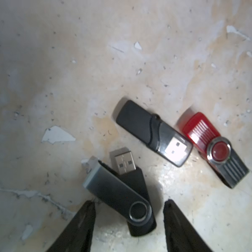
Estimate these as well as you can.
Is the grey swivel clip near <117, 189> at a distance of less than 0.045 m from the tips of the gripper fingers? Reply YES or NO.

YES

